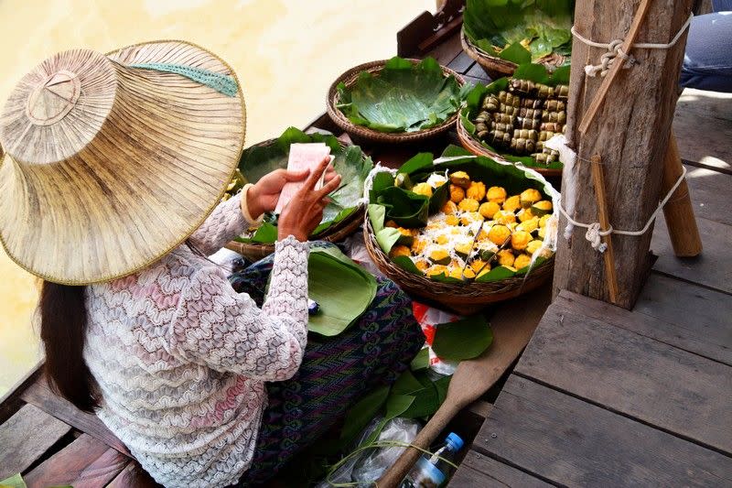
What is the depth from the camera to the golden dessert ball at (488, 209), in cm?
257.2
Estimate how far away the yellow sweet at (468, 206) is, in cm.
261.7
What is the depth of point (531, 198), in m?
2.510
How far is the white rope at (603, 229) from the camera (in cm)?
168.6
